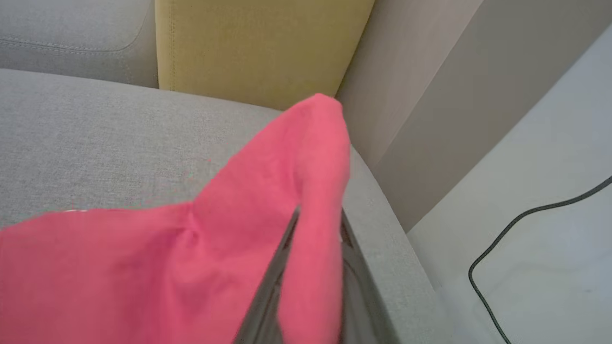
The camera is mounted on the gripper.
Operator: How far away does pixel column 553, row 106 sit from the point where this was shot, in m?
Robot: 0.411 meters
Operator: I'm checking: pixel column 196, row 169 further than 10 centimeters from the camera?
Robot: yes
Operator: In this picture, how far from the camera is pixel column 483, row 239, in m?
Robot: 0.494 meters
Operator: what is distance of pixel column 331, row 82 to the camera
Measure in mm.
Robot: 482 millimeters
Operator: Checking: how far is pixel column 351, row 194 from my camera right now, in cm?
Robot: 32.6 centimeters
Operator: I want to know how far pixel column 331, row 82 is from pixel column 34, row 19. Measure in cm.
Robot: 46.9 centimeters
